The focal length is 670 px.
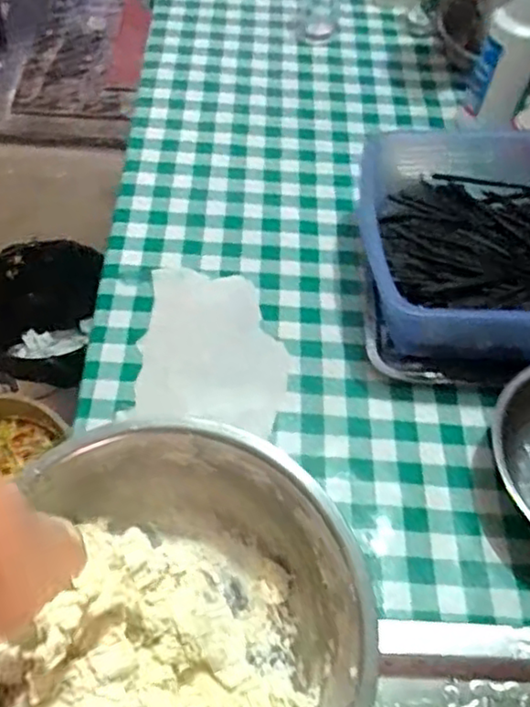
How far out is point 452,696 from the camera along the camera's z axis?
20.97 inches

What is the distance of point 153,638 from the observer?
476mm

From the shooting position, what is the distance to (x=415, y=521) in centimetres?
66.3

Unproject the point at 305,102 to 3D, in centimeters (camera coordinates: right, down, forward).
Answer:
(6.3, -39.7, 107.0)

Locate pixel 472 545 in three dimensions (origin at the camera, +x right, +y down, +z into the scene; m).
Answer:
(0.199, 0.186, 0.654)

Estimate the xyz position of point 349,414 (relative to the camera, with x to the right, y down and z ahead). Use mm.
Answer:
(91, 66, 729)

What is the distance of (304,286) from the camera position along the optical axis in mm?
833

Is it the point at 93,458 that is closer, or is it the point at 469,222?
the point at 93,458

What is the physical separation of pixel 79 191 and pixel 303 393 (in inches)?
59.85

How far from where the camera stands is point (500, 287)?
75.4 cm

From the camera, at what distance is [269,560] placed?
0.550m

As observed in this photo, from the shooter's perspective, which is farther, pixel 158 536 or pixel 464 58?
pixel 464 58

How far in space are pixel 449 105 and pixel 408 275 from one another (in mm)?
489

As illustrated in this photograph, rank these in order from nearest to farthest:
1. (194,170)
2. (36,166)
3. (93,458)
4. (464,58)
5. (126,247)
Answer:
(93,458) → (126,247) → (194,170) → (464,58) → (36,166)

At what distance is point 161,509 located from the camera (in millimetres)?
563

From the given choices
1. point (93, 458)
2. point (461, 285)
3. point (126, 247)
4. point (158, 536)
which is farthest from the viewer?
point (126, 247)

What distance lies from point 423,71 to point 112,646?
107.2 cm

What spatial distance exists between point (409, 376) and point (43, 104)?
183.7cm

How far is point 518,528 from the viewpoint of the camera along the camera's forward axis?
67.1cm

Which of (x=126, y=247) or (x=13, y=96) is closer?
(x=126, y=247)

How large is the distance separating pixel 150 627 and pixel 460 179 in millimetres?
681

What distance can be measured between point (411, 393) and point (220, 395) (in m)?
0.212

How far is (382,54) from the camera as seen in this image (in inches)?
46.18
